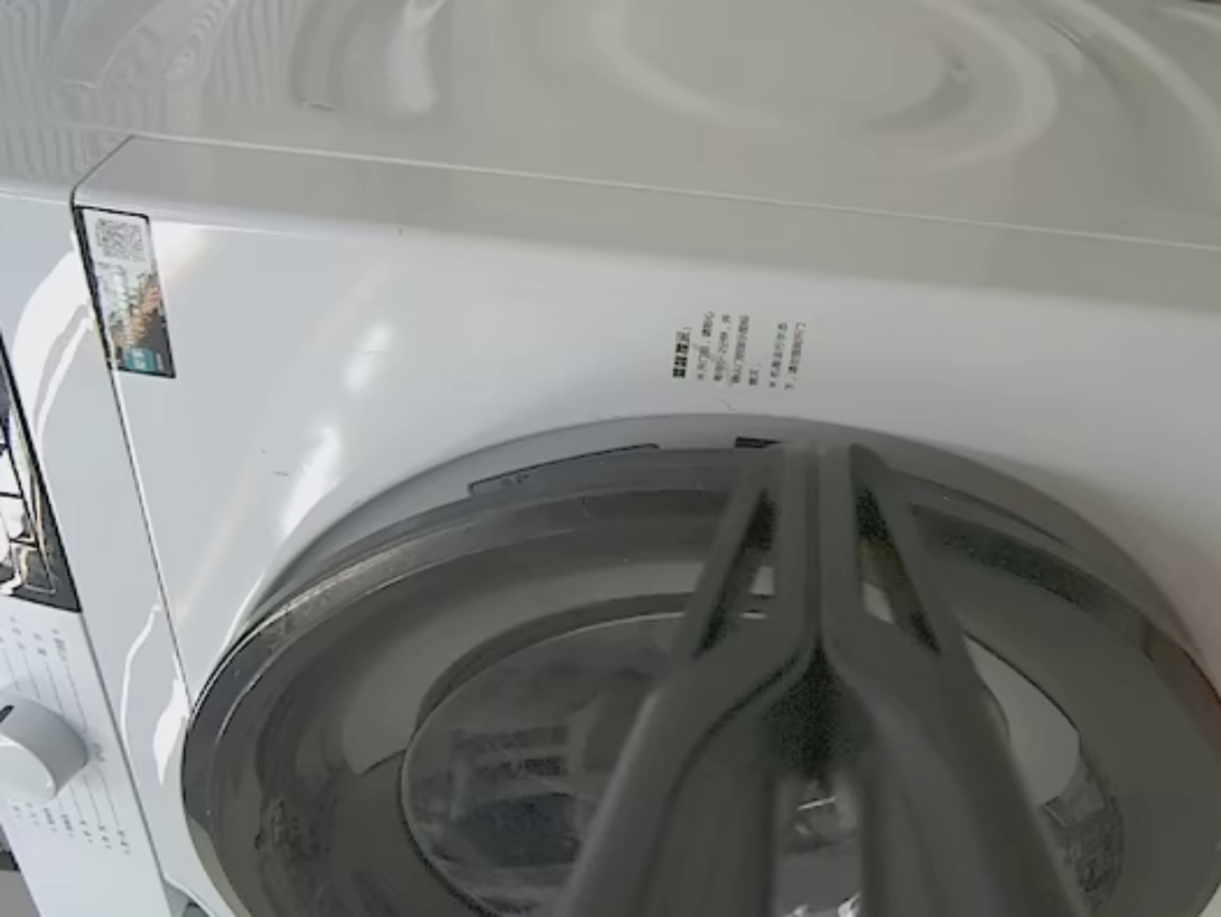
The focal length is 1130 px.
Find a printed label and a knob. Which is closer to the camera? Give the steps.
Printed label: at (117, 233), depth ≈ 38.8 cm
Knob: at (24, 755), depth ≈ 53.2 cm
Comparison: 38.8 < 53.2
Closer to the camera: printed label
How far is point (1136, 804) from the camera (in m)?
0.519
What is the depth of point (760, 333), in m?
0.413
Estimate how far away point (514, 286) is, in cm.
40.3
